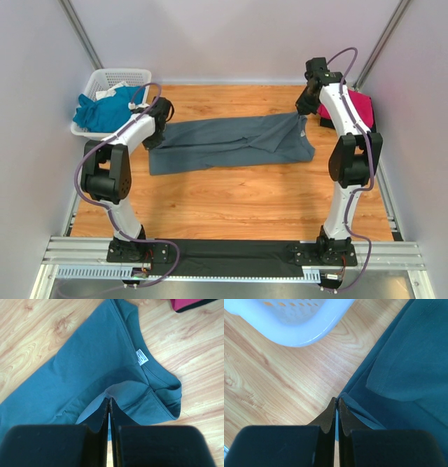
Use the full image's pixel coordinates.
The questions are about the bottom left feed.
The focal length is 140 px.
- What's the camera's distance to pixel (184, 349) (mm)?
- approx. 234 millimeters
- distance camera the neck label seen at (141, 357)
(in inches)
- approx. 9.6 inches
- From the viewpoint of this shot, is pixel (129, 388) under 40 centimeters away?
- yes
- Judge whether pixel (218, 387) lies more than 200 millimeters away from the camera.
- yes
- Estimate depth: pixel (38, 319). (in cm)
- approx. 26.1 centimeters
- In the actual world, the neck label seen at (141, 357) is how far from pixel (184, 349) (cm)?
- approx. 7.5 centimeters
